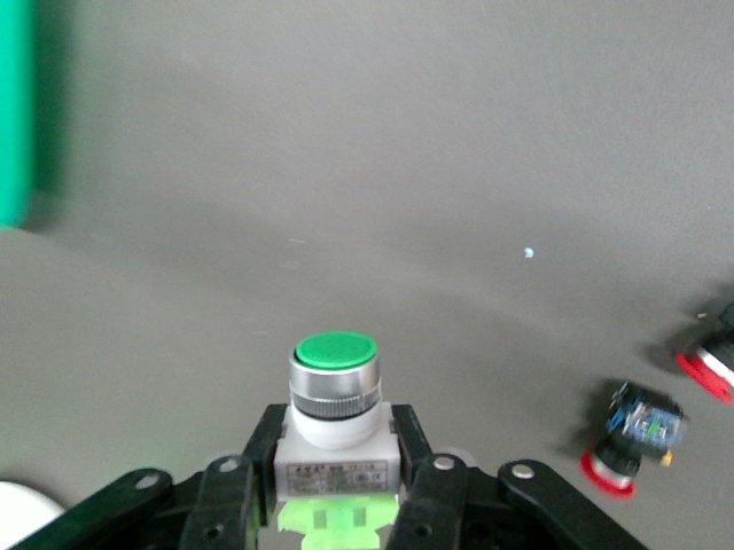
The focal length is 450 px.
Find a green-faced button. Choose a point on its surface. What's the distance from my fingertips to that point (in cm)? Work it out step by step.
Where the fingertips would meet: pixel (342, 447), depth ≈ 16.4 cm
Green-faced button: pixel (327, 350), depth ≈ 13.2 cm
Forward = object depth - fingertip depth = 13.2 - 16.4 = -3.2 cm
Right of the fingertips ≈ -0.2 cm
Down from the fingertips ≈ -4.1 cm
Total distance = √(forward² + right² + down²) = √((-3.2)² + (-0.2)² + (-4.1)²) = 5.2 cm
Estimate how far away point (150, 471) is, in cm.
11.1
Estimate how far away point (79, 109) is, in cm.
30.6
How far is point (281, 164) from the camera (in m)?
0.295
